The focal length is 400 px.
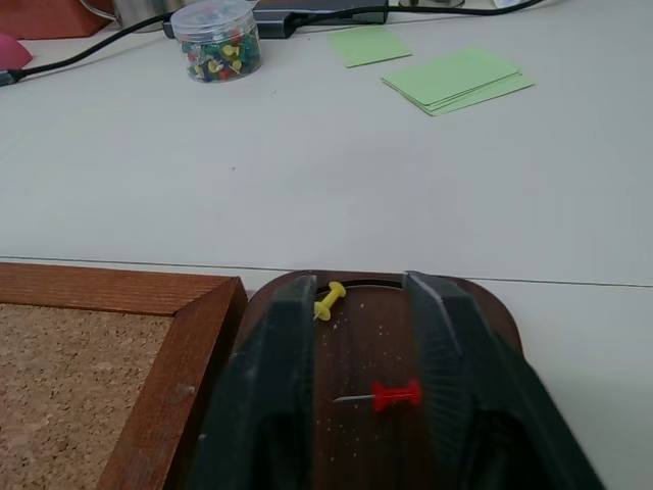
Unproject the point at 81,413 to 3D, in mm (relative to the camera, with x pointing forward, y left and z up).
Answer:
(122, 74, -52)

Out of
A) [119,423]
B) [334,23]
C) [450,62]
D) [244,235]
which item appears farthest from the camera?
[334,23]

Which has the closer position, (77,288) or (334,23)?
(77,288)

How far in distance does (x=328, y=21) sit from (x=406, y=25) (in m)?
0.080

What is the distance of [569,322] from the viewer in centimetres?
14.0

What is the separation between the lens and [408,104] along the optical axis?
26.4cm

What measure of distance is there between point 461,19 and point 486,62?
0.102 meters

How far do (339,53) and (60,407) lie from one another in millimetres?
317

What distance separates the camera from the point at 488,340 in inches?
2.65

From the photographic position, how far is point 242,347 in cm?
7.1

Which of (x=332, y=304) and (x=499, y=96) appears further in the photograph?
(x=499, y=96)

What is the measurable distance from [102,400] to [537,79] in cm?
30.7

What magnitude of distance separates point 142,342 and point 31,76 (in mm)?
364

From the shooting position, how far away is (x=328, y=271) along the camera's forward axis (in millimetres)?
156

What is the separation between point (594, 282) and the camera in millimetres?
152

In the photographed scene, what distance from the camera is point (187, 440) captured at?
0.372 ft

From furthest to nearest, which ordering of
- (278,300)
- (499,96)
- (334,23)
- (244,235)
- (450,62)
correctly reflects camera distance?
(334,23) → (450,62) → (499,96) → (244,235) → (278,300)

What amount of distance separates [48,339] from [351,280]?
4.37 inches

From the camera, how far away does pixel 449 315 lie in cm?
7.3

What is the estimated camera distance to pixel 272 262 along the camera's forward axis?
17.6 cm

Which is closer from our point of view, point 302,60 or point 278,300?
point 278,300

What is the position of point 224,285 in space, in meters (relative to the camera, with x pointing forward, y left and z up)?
(0.149, 0.035, -0.015)

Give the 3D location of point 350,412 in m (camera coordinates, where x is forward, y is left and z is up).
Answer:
(0.120, -0.009, -0.050)
